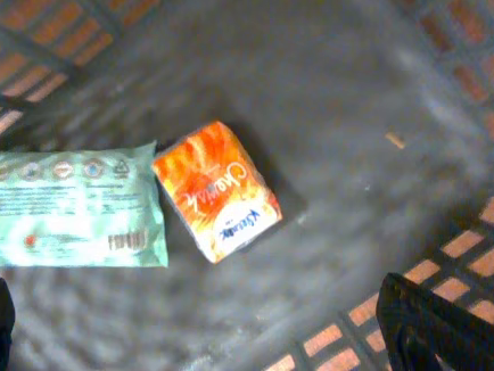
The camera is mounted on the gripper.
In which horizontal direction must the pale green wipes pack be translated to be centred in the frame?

right

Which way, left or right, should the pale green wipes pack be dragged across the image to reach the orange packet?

right

